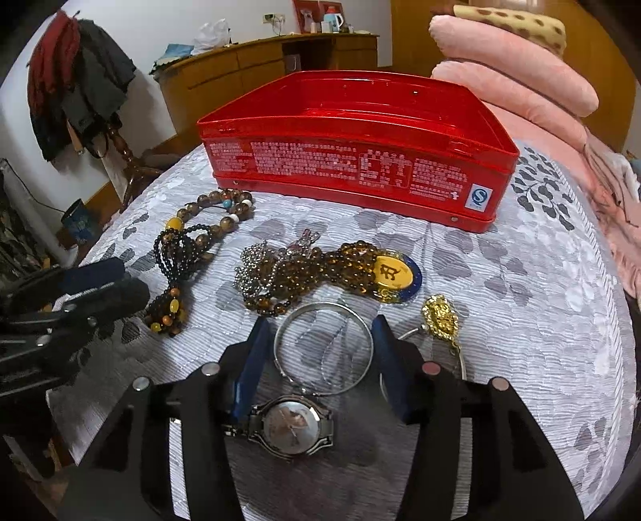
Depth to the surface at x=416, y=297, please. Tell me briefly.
12.9 centimeters or so.

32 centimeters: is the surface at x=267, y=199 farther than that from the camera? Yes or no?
no

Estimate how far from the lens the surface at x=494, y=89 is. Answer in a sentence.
I'd estimate 49.9 centimeters.

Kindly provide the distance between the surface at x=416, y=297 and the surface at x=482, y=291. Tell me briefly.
About 4.5 centimeters, straight-line.

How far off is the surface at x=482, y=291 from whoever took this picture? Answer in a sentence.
It's 12.6 centimeters away.

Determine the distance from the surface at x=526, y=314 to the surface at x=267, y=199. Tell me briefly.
Somewhere around 20.8 centimeters.

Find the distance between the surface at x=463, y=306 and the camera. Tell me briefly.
Approximately 12.2 centimeters.

